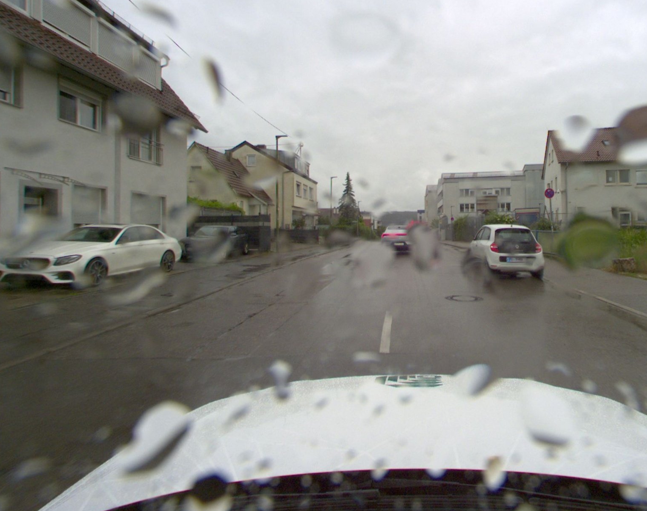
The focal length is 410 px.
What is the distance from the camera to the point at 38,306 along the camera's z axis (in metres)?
8.66

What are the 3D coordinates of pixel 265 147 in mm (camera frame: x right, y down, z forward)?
(-5523, -10982, 43074)

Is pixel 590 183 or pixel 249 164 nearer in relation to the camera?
pixel 590 183

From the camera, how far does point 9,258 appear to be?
1032cm

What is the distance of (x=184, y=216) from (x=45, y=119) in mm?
7952

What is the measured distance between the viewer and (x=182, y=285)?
11.2 m

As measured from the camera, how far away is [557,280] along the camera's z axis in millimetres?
10103

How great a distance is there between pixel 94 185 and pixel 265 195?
81.4 feet

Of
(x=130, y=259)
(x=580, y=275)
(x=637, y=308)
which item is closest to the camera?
(x=637, y=308)

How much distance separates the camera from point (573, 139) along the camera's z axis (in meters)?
35.0

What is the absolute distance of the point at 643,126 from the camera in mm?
33860

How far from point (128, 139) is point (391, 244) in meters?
11.8

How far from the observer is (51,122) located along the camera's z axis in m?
13.5

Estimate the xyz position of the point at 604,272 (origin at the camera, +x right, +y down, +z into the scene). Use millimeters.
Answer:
(8406, 529, 11038)

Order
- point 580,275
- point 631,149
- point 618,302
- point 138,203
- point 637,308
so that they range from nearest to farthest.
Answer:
1. point 637,308
2. point 618,302
3. point 580,275
4. point 138,203
5. point 631,149

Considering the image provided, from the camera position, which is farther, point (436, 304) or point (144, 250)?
point (144, 250)

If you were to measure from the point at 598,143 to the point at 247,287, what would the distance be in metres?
36.8

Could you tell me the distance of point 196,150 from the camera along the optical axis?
32527mm

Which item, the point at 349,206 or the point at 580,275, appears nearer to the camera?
the point at 580,275

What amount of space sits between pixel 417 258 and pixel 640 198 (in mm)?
26474

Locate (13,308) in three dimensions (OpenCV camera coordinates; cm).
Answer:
(-526, 85, 851)

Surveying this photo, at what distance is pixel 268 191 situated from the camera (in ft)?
130

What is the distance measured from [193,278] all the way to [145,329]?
5574mm
